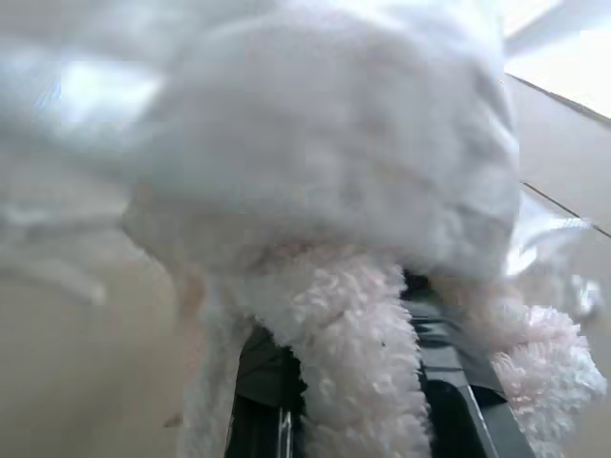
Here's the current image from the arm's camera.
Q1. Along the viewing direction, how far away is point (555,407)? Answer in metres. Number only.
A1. 0.080

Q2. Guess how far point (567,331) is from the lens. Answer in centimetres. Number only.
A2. 8.8

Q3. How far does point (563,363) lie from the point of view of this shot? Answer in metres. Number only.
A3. 0.083

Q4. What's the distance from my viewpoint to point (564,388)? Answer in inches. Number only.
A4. 3.2

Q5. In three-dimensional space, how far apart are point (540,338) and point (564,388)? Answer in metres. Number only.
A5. 0.011

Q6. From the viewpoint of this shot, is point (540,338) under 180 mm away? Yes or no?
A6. yes

